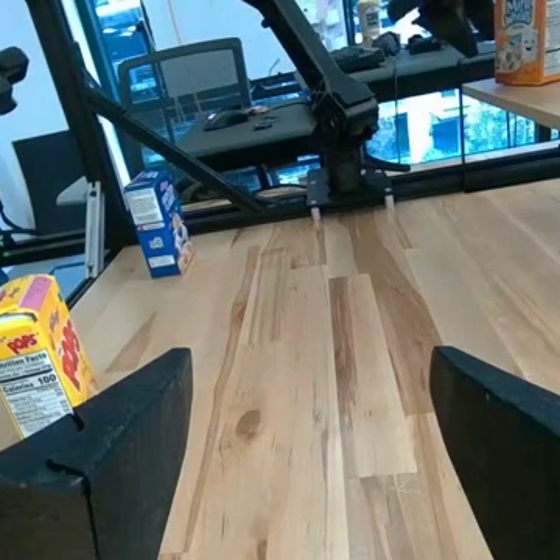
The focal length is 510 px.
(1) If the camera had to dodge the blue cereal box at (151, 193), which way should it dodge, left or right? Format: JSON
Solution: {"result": "right"}
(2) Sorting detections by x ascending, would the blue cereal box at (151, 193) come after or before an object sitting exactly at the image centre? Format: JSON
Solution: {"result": "before"}
